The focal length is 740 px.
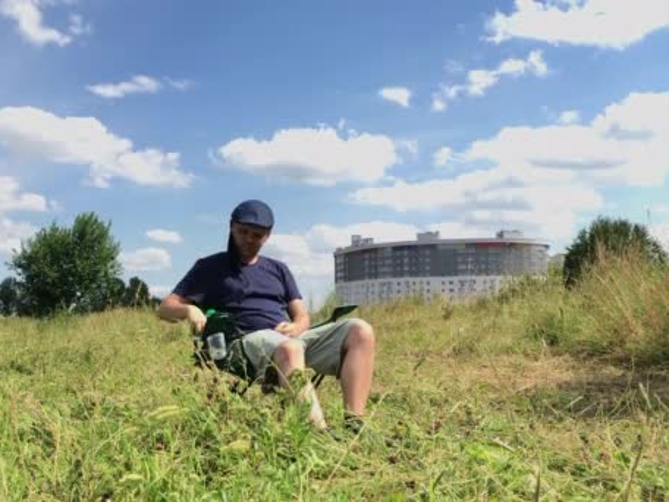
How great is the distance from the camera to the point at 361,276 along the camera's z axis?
2890cm

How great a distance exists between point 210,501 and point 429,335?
587 cm

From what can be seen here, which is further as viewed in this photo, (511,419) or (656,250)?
(656,250)

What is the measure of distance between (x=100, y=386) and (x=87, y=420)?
0.73 meters

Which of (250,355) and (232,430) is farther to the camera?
(250,355)

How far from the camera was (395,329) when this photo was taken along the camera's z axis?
881 centimetres

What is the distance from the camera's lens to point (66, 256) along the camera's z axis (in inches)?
983

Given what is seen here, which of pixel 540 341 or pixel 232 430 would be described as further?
pixel 540 341

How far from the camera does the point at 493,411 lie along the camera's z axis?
3605mm

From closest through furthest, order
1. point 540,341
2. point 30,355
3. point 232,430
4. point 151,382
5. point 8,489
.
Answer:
point 8,489 → point 232,430 → point 151,382 → point 30,355 → point 540,341

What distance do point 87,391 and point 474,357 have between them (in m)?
3.94

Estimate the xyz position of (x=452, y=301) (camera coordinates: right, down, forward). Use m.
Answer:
(1.78, 0.76, 11.18)

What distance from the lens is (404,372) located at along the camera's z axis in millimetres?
5173

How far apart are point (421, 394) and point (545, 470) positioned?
1614 mm

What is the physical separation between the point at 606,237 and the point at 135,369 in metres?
16.2

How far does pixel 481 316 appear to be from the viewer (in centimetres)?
892

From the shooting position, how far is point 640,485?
2261 millimetres

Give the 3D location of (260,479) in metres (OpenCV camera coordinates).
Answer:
(-0.20, 0.60, 1.94)

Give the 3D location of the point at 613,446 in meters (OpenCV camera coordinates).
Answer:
(1.04, 0.73, 2.78)

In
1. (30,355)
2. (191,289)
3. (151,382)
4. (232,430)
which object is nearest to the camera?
(232,430)

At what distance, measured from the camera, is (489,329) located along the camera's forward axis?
24.4 feet

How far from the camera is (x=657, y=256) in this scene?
22.9ft

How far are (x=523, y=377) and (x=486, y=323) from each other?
2772 millimetres
